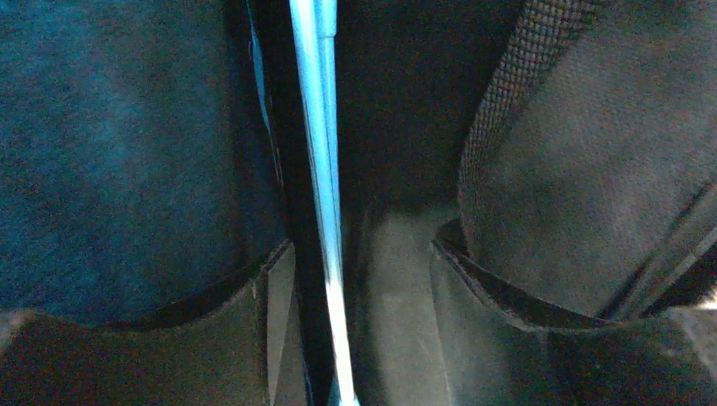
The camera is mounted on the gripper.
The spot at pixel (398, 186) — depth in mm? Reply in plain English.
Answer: The spot at pixel (398, 186) is at a depth of 143 mm.
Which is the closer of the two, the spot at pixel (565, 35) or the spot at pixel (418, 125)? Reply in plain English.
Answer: Between the spot at pixel (565, 35) and the spot at pixel (418, 125), the lens is nearest to the spot at pixel (565, 35).
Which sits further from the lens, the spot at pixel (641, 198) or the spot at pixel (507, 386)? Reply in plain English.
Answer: Of the spot at pixel (507, 386) and the spot at pixel (641, 198), the more distant from the viewpoint is the spot at pixel (641, 198).
